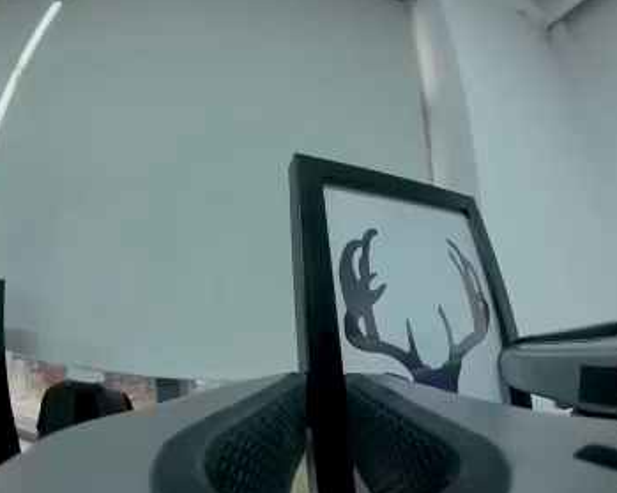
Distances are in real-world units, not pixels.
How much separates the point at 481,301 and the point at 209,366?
745mm

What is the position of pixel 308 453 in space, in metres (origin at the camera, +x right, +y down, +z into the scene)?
(-0.001, 0.091, 0.100)

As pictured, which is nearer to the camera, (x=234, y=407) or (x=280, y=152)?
(x=234, y=407)

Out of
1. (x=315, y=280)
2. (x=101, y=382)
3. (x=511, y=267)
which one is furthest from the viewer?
(x=511, y=267)

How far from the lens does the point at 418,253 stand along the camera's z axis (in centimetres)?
14.8

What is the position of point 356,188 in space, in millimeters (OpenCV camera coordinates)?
(27, -34, 148)

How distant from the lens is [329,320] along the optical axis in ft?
0.392

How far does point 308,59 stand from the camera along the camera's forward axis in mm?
885

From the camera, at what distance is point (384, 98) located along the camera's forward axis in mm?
944

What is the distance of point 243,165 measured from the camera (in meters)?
0.788

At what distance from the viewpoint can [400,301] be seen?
135mm

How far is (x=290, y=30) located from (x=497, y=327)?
1.185 m

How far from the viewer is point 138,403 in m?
0.703

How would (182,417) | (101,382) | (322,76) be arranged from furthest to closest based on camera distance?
(322,76) > (101,382) > (182,417)

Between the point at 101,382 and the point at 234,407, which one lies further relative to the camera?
the point at 101,382

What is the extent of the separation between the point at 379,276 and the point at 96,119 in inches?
39.53

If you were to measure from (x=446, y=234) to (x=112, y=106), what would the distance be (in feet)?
3.324

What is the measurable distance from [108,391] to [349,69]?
1373 mm

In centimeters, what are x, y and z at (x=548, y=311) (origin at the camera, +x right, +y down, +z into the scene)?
(86.2, 23.9, 73.9)

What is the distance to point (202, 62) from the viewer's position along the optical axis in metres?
0.788

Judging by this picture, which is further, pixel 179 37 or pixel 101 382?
pixel 179 37

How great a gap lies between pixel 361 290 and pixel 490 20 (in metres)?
1.521

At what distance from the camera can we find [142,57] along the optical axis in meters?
0.738
